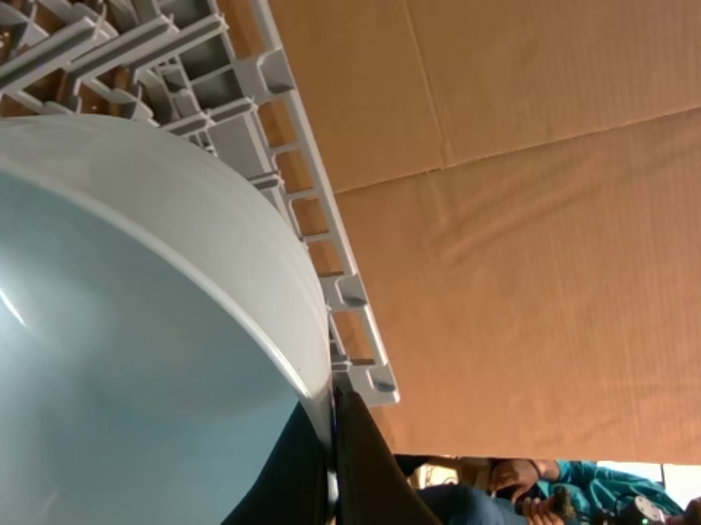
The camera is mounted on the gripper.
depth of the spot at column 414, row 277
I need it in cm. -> 56.6
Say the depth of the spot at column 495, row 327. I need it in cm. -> 56.3
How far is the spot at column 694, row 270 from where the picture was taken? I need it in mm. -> 464
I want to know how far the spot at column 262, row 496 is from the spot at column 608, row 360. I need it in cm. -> 56.5
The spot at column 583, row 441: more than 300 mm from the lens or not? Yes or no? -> Yes
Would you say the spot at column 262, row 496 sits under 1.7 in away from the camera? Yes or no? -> No
